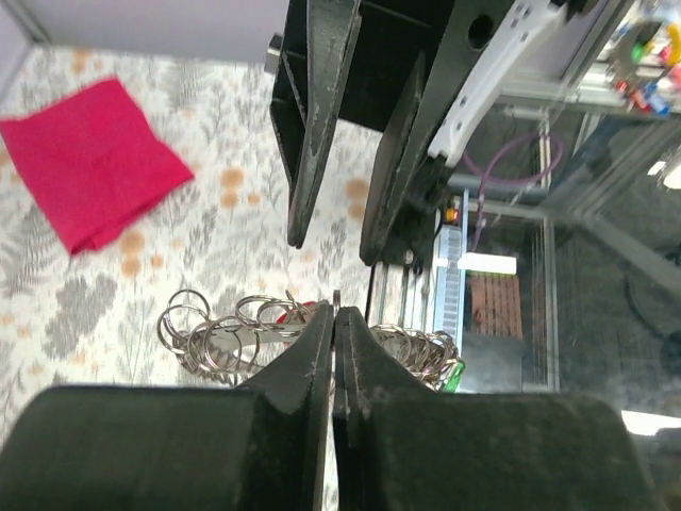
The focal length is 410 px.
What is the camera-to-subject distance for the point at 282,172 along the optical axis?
2.194ft

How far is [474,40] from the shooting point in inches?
5.10

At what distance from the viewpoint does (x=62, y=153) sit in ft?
2.203

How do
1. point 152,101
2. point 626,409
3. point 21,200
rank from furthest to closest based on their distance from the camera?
point 152,101
point 21,200
point 626,409

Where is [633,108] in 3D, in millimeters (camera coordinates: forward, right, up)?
(706, 502, 265)

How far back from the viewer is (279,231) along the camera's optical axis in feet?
2.063

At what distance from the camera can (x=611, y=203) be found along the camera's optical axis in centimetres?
64.1

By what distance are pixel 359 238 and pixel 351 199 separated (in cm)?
6.9

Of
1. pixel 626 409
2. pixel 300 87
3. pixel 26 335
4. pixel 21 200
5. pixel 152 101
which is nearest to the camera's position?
pixel 300 87

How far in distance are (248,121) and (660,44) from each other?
0.752 metres

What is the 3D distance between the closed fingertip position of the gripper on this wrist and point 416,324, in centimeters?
44.0

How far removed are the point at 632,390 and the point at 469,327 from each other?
22.1 cm

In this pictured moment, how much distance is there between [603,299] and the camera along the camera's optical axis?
580 millimetres

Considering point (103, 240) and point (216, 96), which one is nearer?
point (103, 240)

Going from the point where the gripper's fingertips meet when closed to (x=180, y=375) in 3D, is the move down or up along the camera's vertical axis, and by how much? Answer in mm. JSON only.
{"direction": "down", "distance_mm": 134}

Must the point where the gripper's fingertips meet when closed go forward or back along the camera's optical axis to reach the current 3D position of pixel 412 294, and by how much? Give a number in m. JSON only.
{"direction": "forward", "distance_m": 0.438}

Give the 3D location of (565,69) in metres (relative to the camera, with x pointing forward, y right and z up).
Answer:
(0.715, 0.389, 0.335)

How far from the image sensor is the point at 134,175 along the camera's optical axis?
0.650 metres

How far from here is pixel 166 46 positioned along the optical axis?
2.626ft

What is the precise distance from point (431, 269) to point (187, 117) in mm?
491

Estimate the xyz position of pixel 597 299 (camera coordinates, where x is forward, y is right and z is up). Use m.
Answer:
(0.580, 0.360, -0.054)

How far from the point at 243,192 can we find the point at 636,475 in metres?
0.664

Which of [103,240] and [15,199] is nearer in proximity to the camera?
[103,240]

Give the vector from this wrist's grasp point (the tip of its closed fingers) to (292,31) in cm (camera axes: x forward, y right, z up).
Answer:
(0.6, -1.6, 10.5)

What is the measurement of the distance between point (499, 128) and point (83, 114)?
0.714 meters

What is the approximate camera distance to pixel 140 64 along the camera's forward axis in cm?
76.7

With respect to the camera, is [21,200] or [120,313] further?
[21,200]
